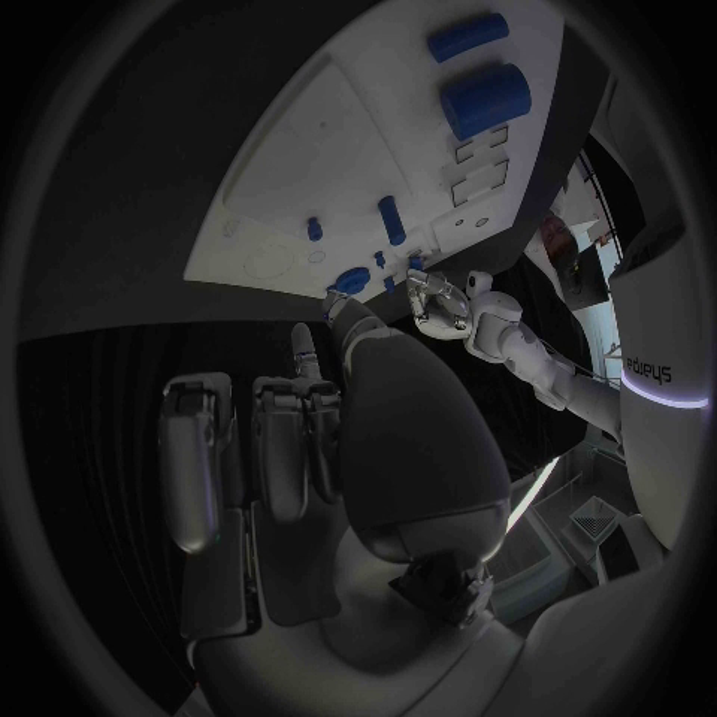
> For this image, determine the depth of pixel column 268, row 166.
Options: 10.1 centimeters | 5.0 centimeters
10.1 centimeters
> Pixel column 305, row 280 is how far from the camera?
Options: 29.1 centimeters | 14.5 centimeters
29.1 centimeters
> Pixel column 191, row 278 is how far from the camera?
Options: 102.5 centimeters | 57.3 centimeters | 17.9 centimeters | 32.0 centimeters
17.9 centimeters
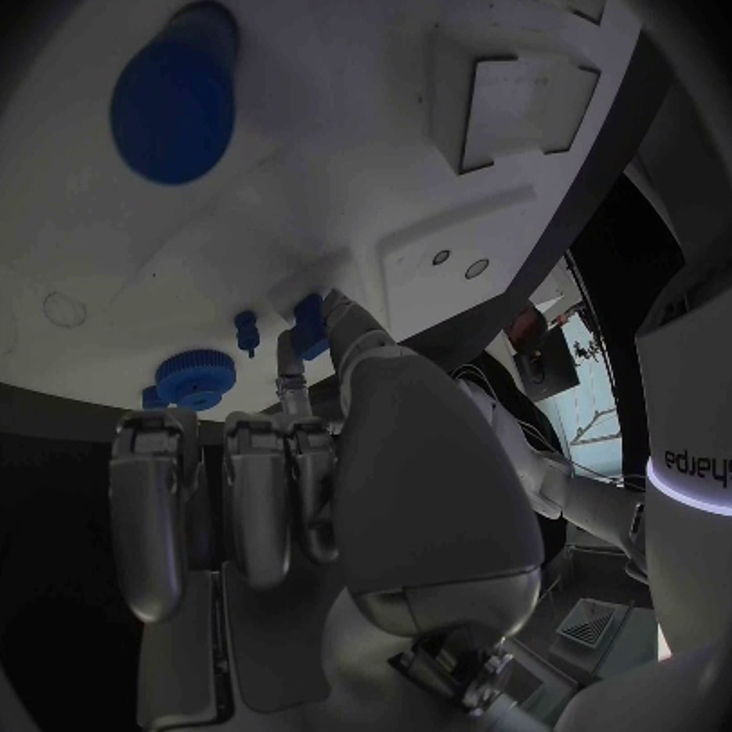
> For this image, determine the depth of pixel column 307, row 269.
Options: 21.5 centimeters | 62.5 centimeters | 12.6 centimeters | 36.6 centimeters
12.6 centimeters
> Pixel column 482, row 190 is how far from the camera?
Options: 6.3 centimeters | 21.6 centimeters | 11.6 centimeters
11.6 centimeters
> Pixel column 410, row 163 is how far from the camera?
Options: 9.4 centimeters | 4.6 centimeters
9.4 centimeters
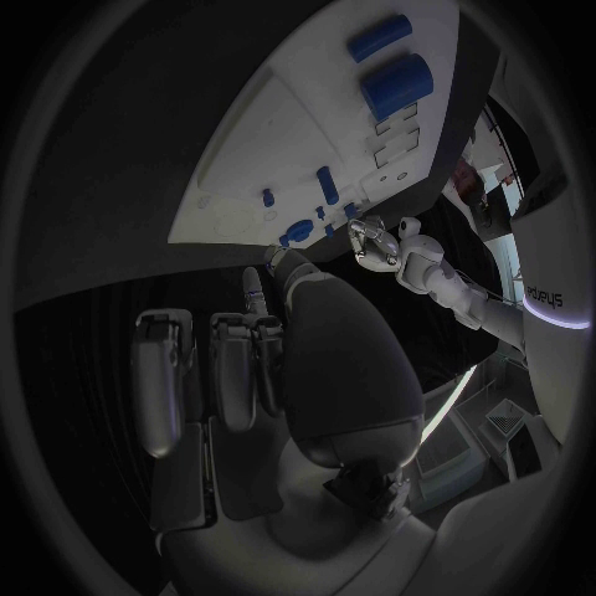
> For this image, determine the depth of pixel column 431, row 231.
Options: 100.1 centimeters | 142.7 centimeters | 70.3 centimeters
100.1 centimeters
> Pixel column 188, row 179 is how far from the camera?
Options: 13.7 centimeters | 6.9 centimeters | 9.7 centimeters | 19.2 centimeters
13.7 centimeters
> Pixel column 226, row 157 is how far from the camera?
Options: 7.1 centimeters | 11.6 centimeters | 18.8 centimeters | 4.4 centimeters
11.6 centimeters
